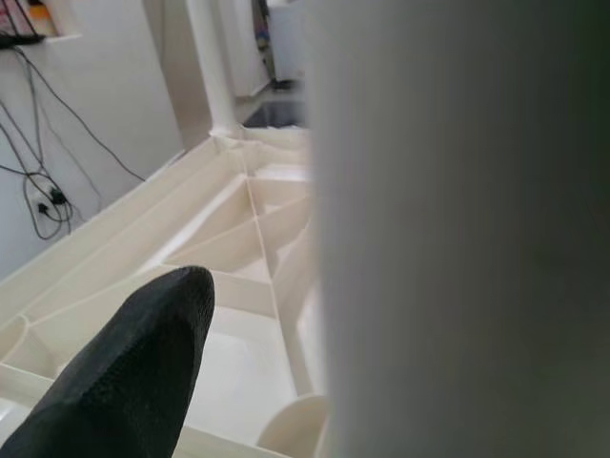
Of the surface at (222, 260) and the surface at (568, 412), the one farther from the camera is the surface at (222, 260).
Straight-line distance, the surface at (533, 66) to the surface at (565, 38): 0.8 centimeters.
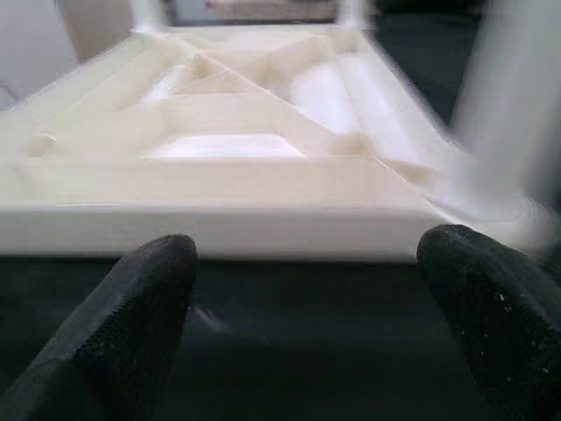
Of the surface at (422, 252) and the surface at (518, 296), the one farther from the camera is the surface at (422, 252).
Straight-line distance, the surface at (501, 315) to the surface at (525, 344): 0.6 centimeters.
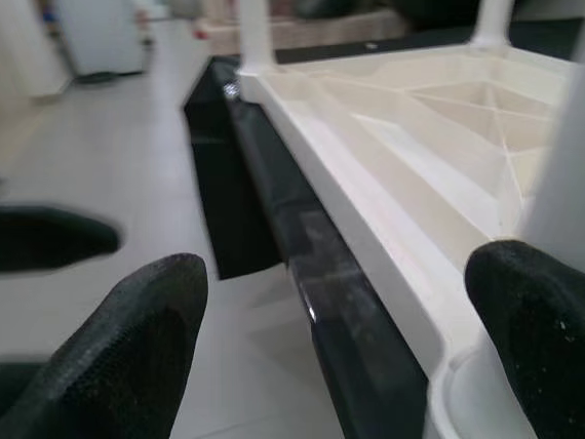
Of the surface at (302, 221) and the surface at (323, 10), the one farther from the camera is the surface at (323, 10).
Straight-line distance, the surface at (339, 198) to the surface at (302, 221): 3.6 centimeters.
